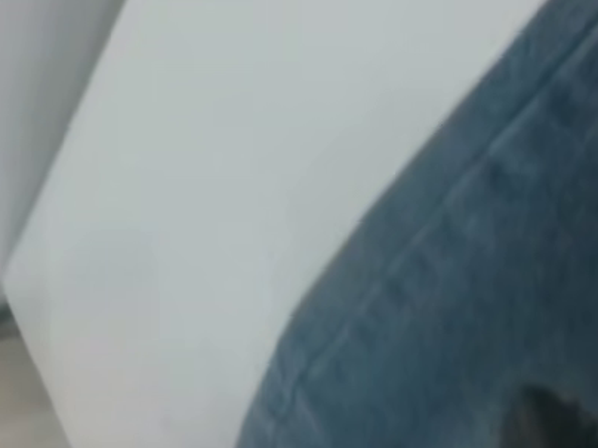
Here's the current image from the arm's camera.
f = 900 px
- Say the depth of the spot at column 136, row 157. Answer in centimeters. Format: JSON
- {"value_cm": 41}
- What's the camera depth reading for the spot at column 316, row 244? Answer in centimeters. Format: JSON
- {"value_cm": 30}
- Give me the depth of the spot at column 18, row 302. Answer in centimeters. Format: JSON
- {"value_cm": 76}
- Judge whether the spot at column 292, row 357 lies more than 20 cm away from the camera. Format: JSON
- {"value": true}
